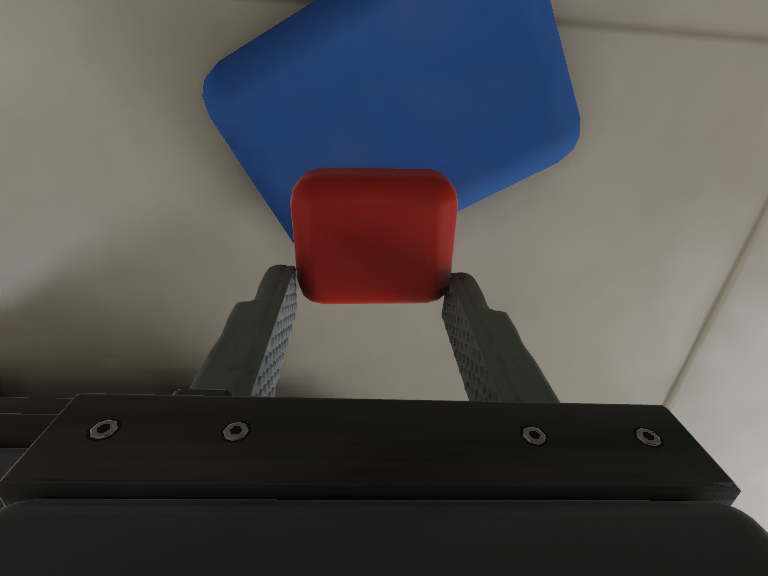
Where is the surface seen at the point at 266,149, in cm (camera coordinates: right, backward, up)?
(-6.1, -21.4, 7.2)

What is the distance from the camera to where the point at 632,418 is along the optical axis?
0.252 ft

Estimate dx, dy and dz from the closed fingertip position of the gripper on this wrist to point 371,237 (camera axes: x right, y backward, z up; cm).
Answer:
(0.1, 2.1, 1.9)

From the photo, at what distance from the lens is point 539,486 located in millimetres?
62

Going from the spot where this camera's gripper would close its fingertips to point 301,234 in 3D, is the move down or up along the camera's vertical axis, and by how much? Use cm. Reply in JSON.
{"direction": "up", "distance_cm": 2.0}

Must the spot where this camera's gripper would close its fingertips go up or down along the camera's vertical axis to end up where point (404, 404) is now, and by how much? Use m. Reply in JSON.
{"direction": "down", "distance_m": 0.020}

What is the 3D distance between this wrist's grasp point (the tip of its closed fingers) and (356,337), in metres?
0.18

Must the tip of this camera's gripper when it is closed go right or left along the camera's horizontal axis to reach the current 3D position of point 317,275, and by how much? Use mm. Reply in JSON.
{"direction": "left", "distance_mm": 19}

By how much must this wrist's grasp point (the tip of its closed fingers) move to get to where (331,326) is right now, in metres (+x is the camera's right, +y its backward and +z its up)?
(-0.038, -0.173, -0.030)

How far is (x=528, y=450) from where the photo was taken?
2.69 inches

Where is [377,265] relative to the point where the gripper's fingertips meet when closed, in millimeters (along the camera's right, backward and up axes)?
(3, 16, 9)

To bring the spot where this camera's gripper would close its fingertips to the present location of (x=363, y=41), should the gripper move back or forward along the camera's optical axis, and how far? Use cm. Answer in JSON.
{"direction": "forward", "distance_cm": 2.9}

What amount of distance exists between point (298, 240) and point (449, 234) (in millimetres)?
54

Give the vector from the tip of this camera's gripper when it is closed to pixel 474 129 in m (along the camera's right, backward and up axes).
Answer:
(0.052, -0.049, 0.083)

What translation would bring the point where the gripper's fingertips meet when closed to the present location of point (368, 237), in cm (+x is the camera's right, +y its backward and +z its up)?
(0.0, 2.1, 1.9)

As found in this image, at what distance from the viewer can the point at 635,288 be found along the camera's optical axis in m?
0.33

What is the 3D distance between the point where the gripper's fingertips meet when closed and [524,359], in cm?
7.0

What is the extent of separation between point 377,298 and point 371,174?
0.148 ft

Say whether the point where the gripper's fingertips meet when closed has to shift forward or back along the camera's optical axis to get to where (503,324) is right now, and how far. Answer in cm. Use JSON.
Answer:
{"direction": "back", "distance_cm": 3.6}

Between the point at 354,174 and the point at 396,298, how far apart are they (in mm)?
48
